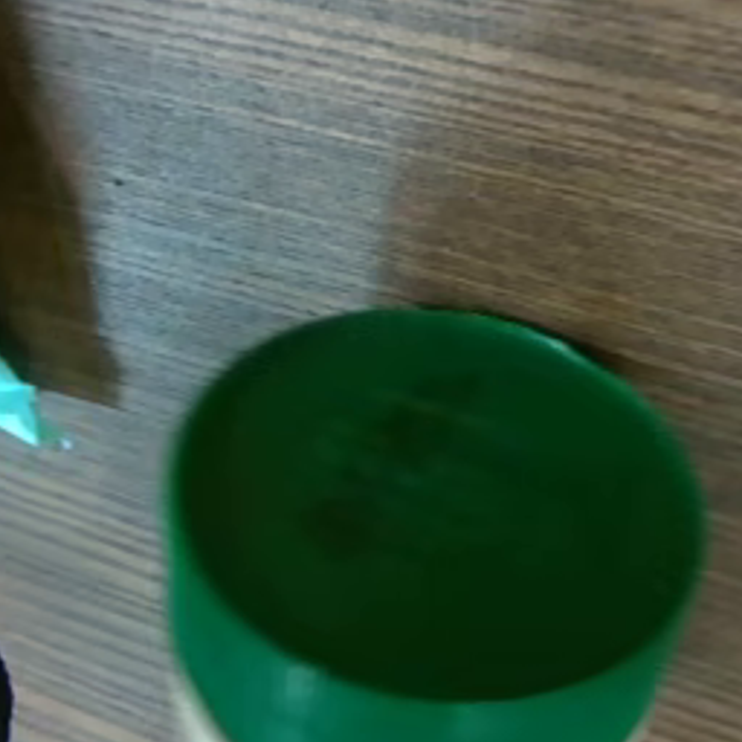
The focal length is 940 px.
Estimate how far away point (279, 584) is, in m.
0.098
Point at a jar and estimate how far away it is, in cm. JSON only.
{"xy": [433, 497], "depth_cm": 10.7}
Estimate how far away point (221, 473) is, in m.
0.107
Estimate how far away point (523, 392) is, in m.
0.118
